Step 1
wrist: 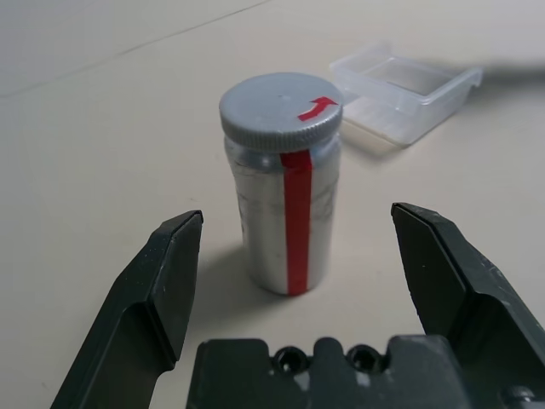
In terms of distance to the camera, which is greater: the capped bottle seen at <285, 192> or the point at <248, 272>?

The point at <248, 272>

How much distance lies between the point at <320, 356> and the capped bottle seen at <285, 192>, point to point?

9.0 cm

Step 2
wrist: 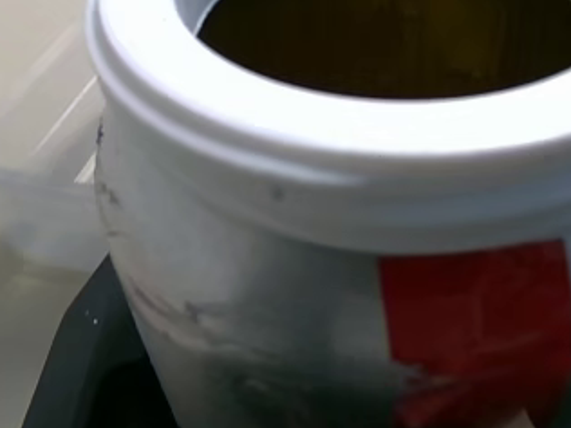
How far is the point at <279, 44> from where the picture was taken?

8.5 cm

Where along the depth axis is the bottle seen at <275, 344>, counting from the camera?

6.3 cm

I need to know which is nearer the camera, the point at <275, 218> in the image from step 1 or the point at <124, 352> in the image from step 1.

The point at <124, 352> in the image from step 1

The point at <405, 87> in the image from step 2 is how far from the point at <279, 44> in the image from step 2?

1.8 cm

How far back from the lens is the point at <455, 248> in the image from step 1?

9.0 cm

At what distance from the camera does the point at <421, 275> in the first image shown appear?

10.2 cm

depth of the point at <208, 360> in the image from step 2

6.8 cm

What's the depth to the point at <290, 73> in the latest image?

8.7 cm

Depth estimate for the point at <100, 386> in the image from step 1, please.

6.5 cm

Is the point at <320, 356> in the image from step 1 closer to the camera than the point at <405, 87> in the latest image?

Yep

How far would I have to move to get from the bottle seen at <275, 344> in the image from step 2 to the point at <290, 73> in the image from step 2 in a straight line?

3.8 cm

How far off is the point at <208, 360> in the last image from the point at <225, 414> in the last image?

0.8 cm

